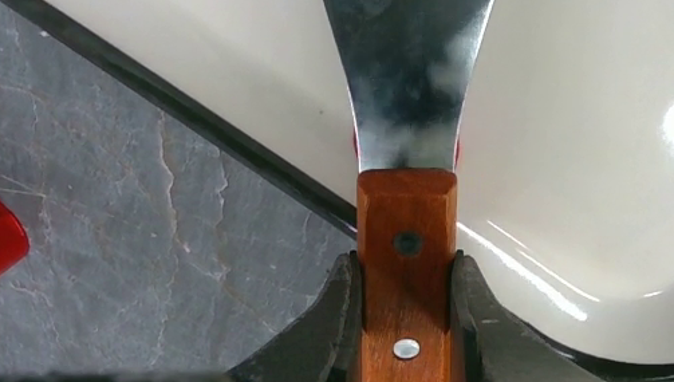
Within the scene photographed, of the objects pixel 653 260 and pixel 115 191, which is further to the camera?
pixel 115 191

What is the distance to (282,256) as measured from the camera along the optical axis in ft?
0.695

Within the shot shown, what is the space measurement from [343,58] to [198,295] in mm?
149

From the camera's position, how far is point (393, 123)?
132 mm

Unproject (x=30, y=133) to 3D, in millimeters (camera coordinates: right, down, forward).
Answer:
(-112, -21, 231)

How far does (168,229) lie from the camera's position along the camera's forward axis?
0.230m

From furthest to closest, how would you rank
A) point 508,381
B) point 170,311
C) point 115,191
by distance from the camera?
point 170,311 > point 115,191 > point 508,381

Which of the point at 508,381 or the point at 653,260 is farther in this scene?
the point at 653,260

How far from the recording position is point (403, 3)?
0.120 metres

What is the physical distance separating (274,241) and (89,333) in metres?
0.139

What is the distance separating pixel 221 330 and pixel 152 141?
3.48 inches

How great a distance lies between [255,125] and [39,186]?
123 millimetres

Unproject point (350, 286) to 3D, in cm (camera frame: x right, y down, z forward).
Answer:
(0.3, 1.9, 12.0)

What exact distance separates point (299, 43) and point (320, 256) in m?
0.077

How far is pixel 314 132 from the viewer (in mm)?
168

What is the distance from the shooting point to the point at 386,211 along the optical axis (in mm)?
132

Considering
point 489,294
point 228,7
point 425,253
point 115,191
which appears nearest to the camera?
point 489,294

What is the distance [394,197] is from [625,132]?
0.059m

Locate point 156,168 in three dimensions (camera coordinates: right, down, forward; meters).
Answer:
(-0.062, -0.008, 0.213)

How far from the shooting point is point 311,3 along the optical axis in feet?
0.494

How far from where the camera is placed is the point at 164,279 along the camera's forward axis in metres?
0.248

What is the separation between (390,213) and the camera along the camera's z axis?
0.434 ft
